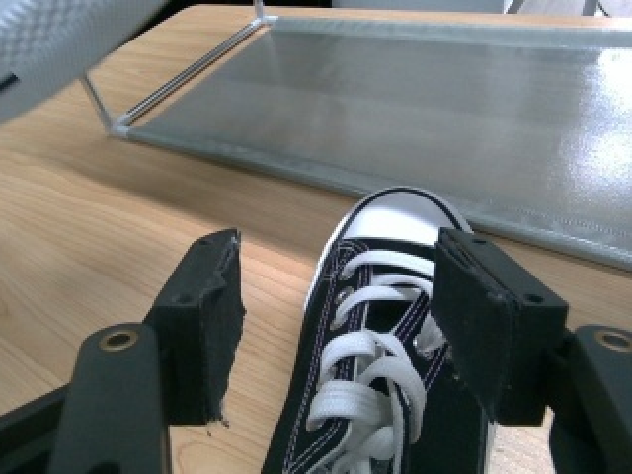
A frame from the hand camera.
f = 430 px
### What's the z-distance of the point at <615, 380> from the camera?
About 59 millimetres

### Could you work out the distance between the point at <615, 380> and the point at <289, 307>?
About 198 millimetres

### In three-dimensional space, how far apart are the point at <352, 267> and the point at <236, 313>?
About 106 millimetres

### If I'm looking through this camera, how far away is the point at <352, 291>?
About 181 millimetres

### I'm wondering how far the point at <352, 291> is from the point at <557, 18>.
About 399 millimetres

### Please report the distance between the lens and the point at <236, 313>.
About 90 millimetres

